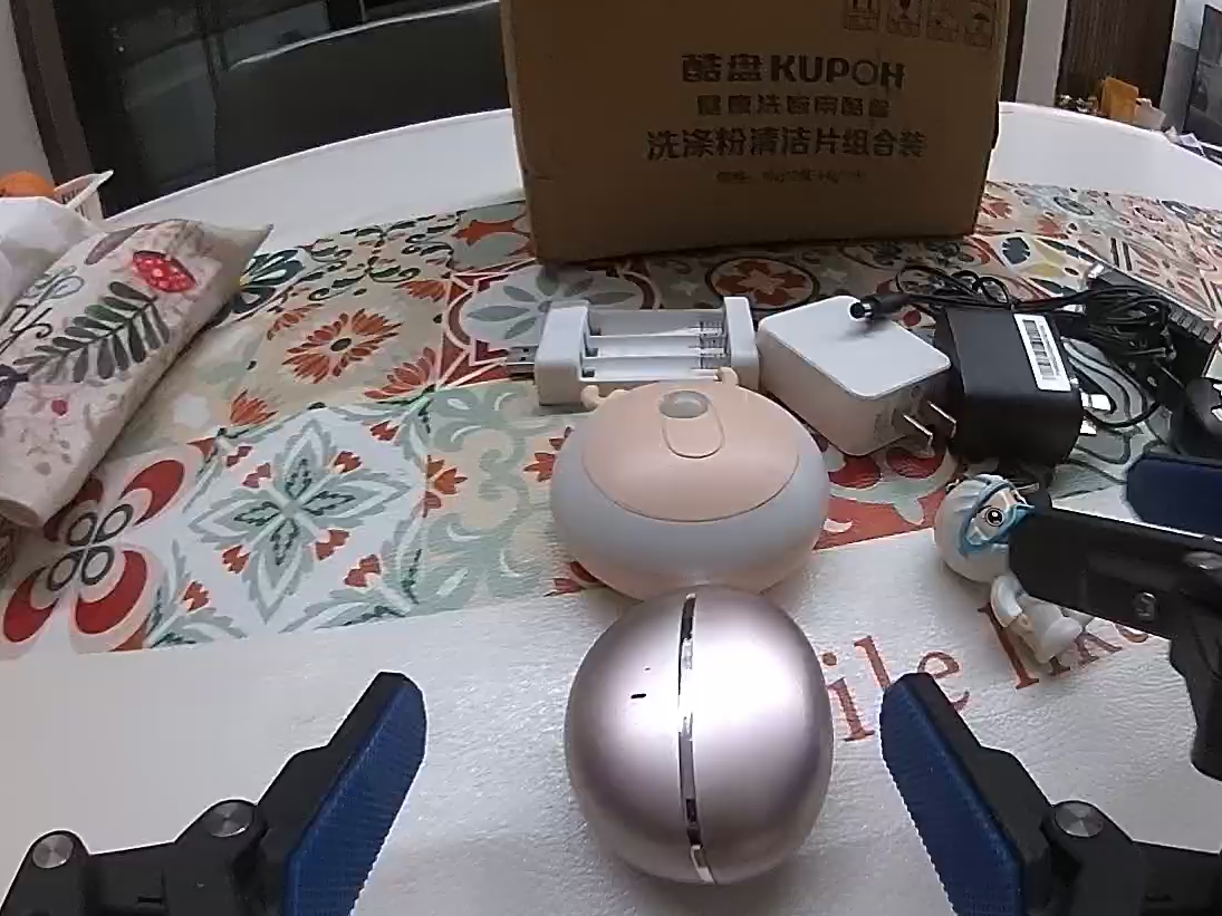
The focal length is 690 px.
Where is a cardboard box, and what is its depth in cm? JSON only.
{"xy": [754, 98], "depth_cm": 24.8}
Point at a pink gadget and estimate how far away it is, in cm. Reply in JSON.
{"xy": [690, 498], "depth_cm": 15.2}
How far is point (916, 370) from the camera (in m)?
0.196
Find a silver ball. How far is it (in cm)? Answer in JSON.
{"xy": [699, 732], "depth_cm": 11.2}
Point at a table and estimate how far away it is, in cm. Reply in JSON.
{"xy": [103, 802], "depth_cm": 12.3}
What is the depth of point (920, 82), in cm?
24.9
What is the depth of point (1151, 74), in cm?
195.7
